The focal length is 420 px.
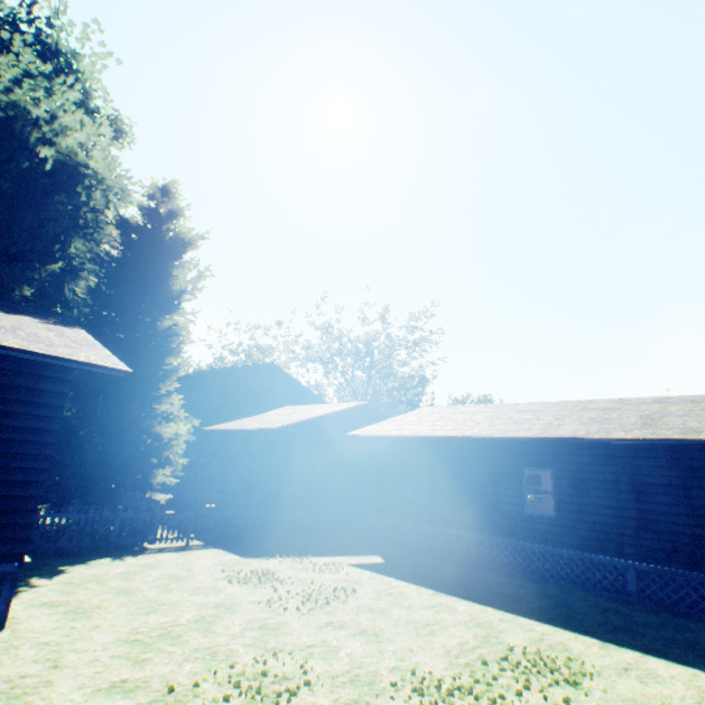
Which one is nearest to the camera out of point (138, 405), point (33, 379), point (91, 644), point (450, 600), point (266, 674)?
point (266, 674)

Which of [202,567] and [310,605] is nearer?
[310,605]

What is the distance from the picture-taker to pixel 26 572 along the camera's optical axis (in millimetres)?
10208

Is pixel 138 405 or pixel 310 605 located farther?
pixel 138 405

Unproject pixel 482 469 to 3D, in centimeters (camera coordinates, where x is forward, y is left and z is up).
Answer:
(1574, -494, -446)

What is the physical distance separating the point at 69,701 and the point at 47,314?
31.9 feet

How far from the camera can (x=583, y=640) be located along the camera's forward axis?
28.3ft

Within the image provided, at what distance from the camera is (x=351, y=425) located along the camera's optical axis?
23549 millimetres

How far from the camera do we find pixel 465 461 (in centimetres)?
1628

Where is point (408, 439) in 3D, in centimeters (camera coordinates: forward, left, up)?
(1837, -248, -388)

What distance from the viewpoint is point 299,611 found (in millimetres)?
9003

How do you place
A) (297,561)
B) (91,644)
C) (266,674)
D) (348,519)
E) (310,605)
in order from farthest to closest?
(348,519) > (297,561) > (310,605) > (91,644) > (266,674)

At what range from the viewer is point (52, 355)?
6.84 metres

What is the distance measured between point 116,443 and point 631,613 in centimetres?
1750

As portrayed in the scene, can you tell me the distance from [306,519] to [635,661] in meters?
15.1

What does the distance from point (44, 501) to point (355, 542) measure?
490 inches

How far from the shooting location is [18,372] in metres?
7.56

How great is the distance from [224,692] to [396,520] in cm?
1272

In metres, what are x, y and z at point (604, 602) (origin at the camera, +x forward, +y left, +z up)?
(11.56, -7.01, -6.99)

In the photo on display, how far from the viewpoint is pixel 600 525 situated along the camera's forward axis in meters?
12.8

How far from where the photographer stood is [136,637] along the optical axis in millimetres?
7157

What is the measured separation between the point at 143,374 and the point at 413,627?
1435 centimetres

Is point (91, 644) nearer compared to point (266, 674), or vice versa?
point (266, 674)
